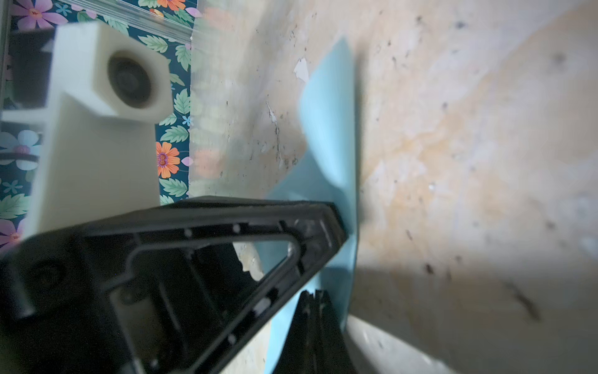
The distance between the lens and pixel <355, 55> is 79 mm.
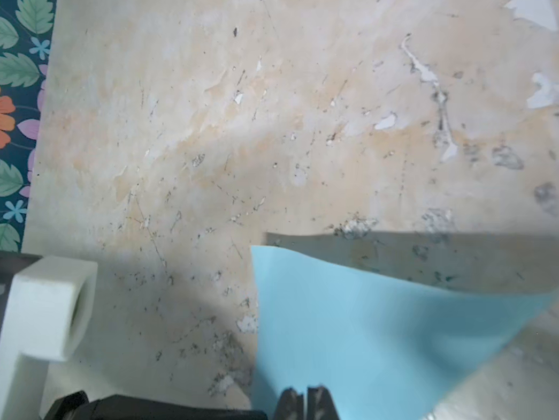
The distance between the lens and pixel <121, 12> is 392 mm.
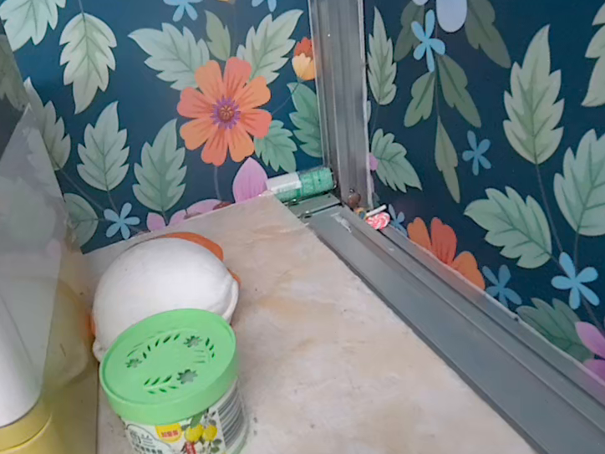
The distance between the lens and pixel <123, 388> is 246 mm.
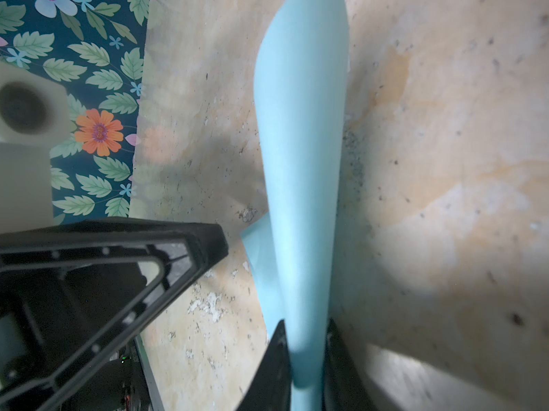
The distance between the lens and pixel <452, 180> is 60 mm.
